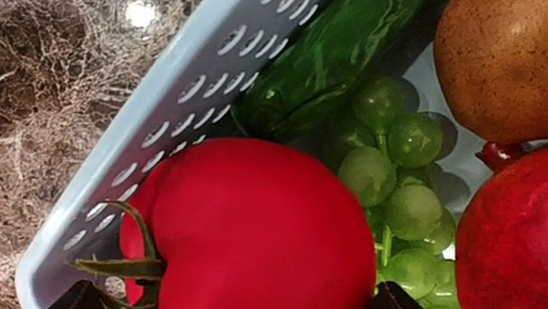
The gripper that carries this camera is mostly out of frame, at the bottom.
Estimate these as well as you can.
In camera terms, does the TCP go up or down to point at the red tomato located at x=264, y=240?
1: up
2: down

1

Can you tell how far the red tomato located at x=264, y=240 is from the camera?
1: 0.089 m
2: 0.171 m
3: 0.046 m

1

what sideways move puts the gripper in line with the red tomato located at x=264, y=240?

Right: 0.006 m

